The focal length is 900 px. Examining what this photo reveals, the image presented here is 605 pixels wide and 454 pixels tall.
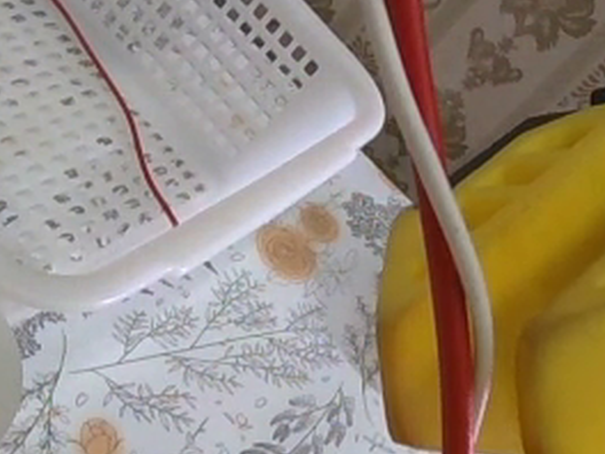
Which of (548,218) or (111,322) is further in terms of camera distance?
(111,322)

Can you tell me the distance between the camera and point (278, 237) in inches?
21.24

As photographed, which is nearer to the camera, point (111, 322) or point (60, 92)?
point (111, 322)

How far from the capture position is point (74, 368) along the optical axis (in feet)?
1.364

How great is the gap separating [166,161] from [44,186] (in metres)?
0.077

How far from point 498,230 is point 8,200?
1.224ft

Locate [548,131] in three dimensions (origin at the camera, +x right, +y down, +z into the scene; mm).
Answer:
(38, -15, 134)

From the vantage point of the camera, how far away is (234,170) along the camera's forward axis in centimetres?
52.8

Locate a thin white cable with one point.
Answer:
(473, 294)

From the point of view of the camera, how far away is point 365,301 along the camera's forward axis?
54.8 centimetres

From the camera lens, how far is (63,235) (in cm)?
45.1

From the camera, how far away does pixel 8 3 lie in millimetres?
525

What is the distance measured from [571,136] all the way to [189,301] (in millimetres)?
361

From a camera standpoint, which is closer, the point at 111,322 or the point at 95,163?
the point at 111,322

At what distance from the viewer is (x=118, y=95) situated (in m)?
0.523

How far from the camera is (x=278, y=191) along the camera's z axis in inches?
15.44

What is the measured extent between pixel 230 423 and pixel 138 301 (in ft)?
0.247

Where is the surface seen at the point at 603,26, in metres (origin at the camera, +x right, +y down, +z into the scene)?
(0.202, -0.135, 0.578)
